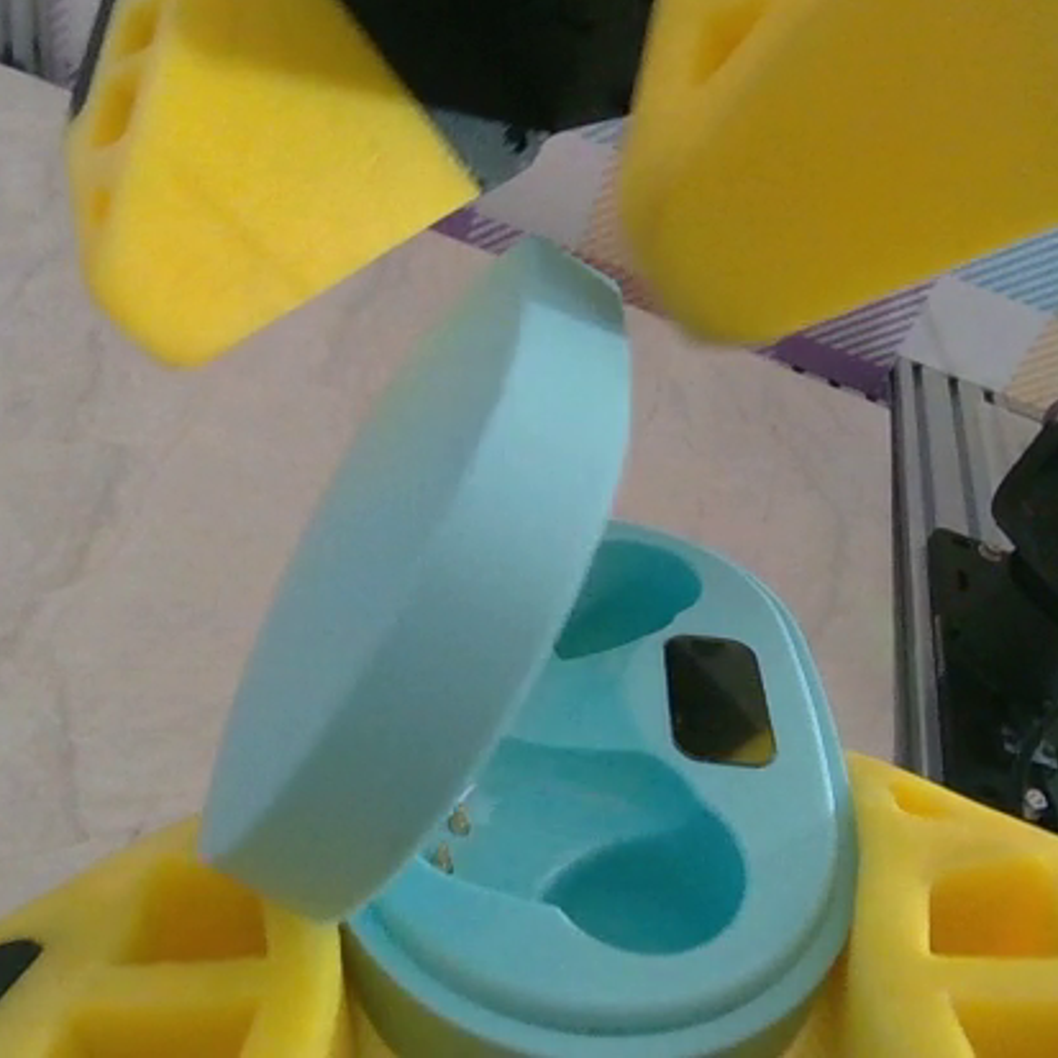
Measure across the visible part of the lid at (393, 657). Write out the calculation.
Real span ≈ 4.7 cm
Edges: (274, 897), (588, 269)
Span in pixels = √((588 − 274)² + (897 − 269)²) = 702 px
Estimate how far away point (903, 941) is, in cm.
6.2
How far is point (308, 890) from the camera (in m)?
0.06
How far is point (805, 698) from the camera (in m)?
0.08
